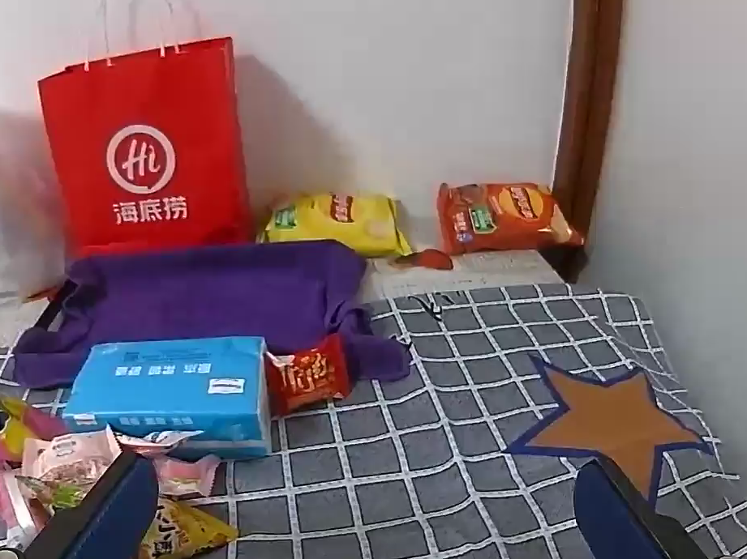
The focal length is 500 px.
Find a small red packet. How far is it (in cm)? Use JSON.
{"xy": [303, 377], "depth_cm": 39.5}
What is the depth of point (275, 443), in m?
0.380
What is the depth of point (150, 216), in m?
0.552
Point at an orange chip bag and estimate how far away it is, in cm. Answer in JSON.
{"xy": [492, 216], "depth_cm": 64.7}
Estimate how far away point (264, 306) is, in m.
0.526
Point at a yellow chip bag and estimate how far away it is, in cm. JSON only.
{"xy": [362, 224], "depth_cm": 62.6}
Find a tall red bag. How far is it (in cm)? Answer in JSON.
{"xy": [145, 139], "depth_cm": 49.7}
